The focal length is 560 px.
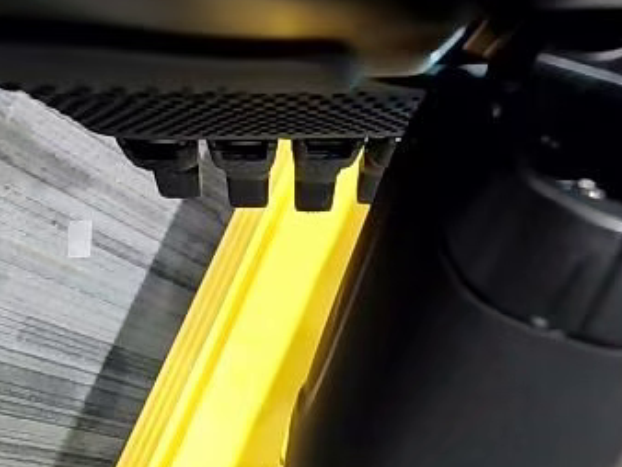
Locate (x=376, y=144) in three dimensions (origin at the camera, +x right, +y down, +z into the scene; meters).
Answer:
(0.018, -0.024, 0.150)

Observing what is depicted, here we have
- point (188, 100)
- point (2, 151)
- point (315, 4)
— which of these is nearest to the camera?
point (315, 4)

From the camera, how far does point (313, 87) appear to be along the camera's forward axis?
0.230 feet

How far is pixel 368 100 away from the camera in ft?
0.272

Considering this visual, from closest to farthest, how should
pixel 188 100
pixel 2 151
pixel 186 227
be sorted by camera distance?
pixel 188 100 → pixel 2 151 → pixel 186 227

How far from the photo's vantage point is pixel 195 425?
0.467 metres

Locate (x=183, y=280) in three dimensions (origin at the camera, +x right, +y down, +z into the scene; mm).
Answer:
(-160, 58, 683)

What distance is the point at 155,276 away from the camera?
25.70 inches

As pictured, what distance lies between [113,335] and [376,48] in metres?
0.626

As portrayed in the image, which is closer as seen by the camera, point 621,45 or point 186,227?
point 621,45

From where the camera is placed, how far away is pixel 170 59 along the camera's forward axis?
0.197 ft

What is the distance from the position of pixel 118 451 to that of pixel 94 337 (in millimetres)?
149

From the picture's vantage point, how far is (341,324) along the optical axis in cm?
8.5

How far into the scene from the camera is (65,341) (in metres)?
0.586

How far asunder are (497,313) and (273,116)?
0.047 m

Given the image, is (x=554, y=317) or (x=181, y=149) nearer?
(x=554, y=317)

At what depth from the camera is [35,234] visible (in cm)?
55.2

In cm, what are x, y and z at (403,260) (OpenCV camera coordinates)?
(1.2, 0.3, 7.2)

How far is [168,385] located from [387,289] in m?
0.450

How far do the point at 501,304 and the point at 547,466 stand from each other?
2.8 centimetres

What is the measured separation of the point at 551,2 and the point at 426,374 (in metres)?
0.045

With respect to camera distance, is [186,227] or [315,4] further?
[186,227]

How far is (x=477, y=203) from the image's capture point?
65 millimetres
